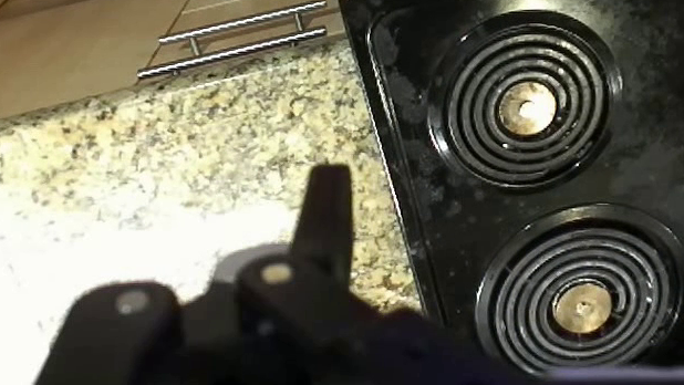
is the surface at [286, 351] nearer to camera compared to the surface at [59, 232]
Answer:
Yes.
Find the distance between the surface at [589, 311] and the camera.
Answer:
85.2 centimetres.
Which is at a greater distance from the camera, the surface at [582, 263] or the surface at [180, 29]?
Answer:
I'd go with the surface at [180, 29].
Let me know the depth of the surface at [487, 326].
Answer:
Its depth is about 85.2 centimetres.
